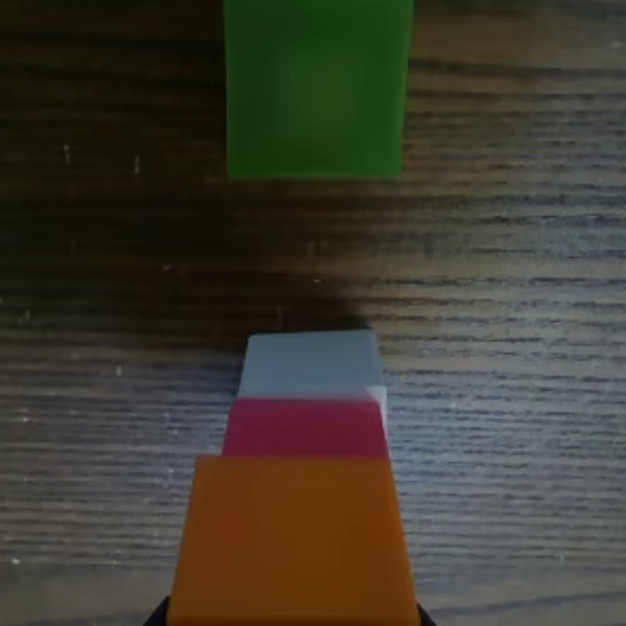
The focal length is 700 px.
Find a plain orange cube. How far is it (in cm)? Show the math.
Position in the image: (293, 620)
Opposite edges: (169, 606), (415, 606)
Size in pixels = 415 - 169 = 246 px
Actual size ~ 2.8 cm
Depth = focal length * actual size / size in pixels = 700 * 2.8 / 246 = 8.0 cm
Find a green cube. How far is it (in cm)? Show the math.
Position in the image: (319, 52)
Opposite edges: (227, 89), (404, 89)
Size in pixels = 404 - 227 = 177 px
Actual size ~ 2.5 cm
Depth = focal length * actual size / size in pixels = 700 * 2.5 / 177 = 9.9 cm
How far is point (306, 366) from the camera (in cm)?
12.9
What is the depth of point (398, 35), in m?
0.10
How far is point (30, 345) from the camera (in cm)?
14.5
